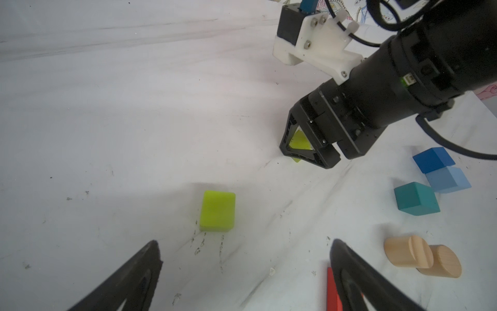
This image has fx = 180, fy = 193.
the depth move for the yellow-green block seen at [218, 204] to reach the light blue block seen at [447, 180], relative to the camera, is farther
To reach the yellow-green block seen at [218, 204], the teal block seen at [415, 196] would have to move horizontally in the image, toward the left.
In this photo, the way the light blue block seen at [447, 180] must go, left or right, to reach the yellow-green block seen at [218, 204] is left.
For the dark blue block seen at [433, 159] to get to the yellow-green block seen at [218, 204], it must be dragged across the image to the left.
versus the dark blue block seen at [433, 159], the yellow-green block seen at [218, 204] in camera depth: closer
